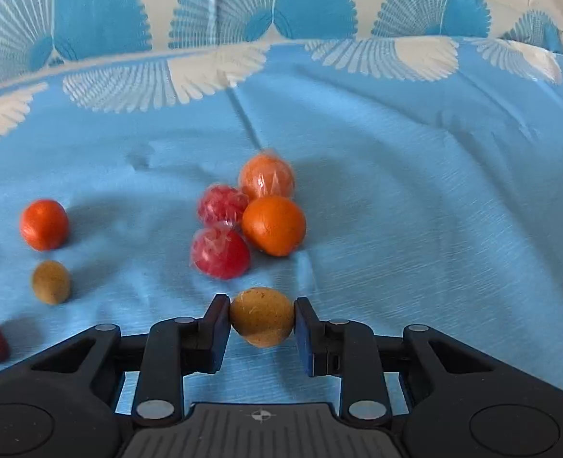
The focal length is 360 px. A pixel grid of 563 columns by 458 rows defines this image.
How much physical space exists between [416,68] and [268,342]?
1.365 ft

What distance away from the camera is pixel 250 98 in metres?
0.338

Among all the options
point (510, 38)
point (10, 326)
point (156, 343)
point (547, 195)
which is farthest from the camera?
point (510, 38)

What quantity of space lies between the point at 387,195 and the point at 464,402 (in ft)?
0.656

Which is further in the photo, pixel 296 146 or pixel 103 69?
pixel 103 69

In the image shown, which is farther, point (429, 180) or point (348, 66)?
point (348, 66)

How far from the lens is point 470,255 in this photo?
20.8cm

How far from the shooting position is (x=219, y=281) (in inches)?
7.70

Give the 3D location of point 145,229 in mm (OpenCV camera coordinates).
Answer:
(-87, 1, 219)

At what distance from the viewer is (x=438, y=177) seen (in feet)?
0.844

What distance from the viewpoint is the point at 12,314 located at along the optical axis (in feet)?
0.552

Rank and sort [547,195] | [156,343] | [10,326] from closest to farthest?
1. [156,343]
2. [10,326]
3. [547,195]

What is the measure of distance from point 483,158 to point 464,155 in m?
0.029

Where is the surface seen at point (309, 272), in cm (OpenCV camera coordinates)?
(1.5, 2.4, 20.1)

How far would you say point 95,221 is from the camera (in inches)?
8.78

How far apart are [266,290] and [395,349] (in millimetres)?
55

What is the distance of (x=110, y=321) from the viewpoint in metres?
0.173

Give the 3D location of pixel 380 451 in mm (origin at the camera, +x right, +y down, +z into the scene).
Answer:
(16, 35, 48)

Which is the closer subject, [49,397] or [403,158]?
[49,397]

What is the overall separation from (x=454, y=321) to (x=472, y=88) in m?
0.340

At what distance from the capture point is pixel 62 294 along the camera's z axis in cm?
17.4

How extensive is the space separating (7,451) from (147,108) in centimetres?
34.3

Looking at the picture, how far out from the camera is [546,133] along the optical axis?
0.332 m
